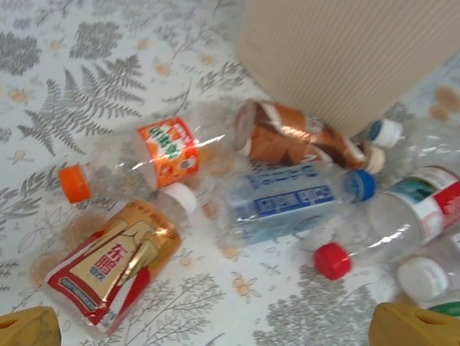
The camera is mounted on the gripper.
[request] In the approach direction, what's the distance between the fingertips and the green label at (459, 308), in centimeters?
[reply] Looks like 15.7 cm.
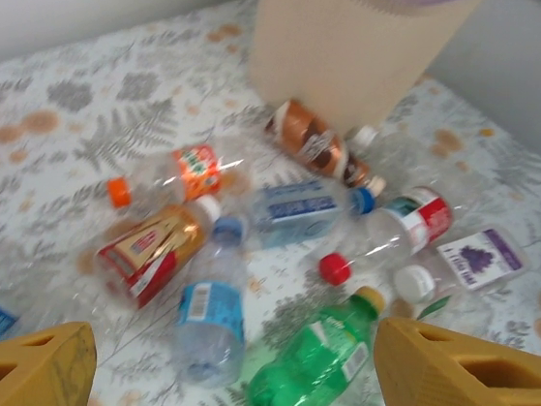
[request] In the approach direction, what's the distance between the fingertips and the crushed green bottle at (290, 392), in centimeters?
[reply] Looks like 13.3 cm.
